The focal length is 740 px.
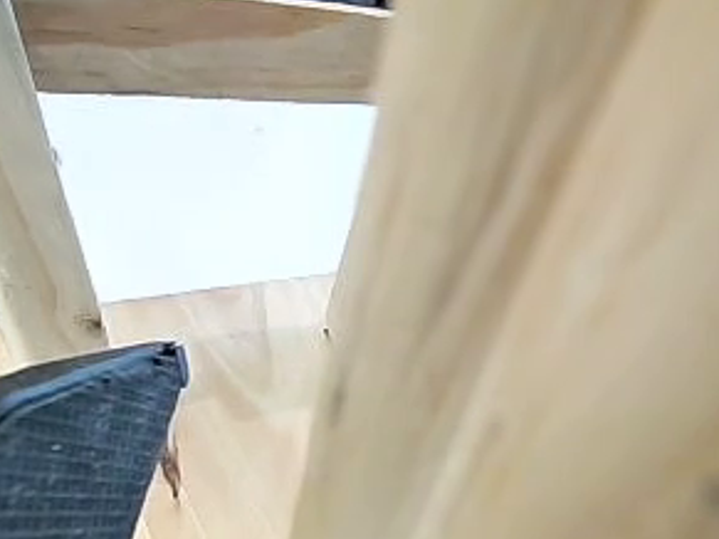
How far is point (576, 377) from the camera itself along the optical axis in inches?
2.62

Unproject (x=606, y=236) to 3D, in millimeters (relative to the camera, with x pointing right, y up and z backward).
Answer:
(23, 3, -66)

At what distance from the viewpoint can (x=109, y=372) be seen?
0.284ft

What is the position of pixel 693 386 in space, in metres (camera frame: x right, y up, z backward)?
(0.027, -0.010, -0.057)

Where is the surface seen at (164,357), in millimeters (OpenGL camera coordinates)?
(-23, -11, -95)

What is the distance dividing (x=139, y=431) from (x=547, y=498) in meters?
0.048

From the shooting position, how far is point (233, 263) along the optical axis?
1.110ft

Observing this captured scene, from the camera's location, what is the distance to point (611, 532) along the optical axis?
0.060 meters

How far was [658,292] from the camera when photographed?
0.062 m

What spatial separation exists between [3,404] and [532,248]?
49 millimetres

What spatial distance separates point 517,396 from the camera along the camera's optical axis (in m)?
0.073

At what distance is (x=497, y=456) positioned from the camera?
7.6 centimetres

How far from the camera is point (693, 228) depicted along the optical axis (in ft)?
0.196

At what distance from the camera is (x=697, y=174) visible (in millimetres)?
60

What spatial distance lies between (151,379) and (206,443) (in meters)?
0.169
